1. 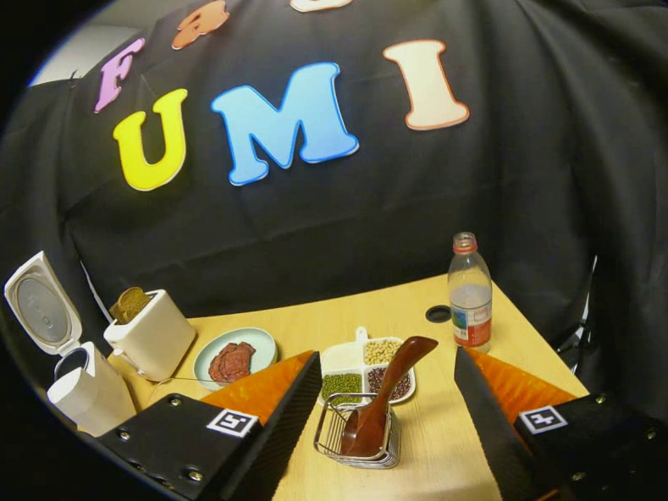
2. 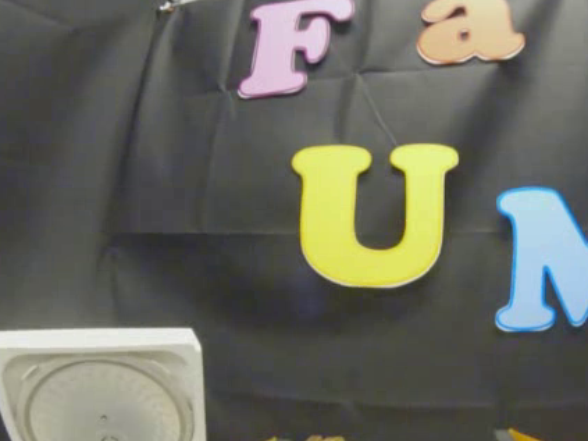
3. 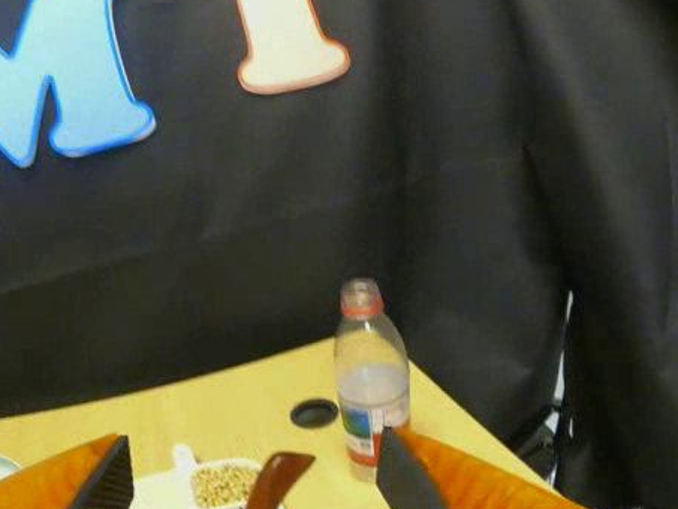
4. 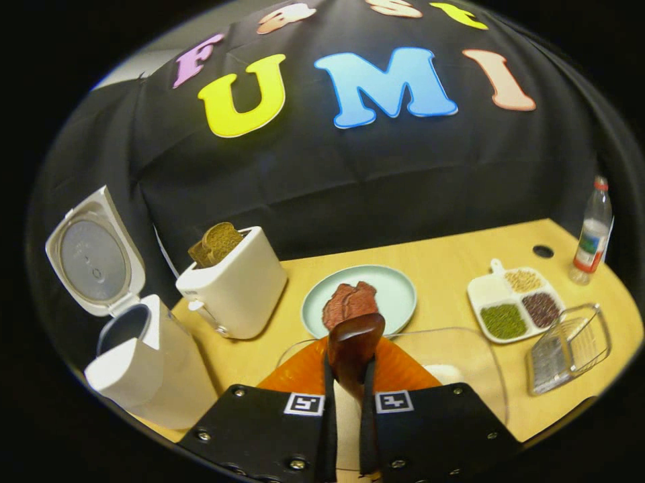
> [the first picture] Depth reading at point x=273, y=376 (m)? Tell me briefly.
About 0.118 meters.
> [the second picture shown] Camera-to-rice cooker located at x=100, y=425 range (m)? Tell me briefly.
Maybe 0.464 meters.
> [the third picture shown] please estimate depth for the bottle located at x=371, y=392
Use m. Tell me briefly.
Estimated at 0.345 meters.
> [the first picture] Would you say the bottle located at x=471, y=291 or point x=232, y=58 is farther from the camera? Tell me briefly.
My answer is point x=232, y=58.
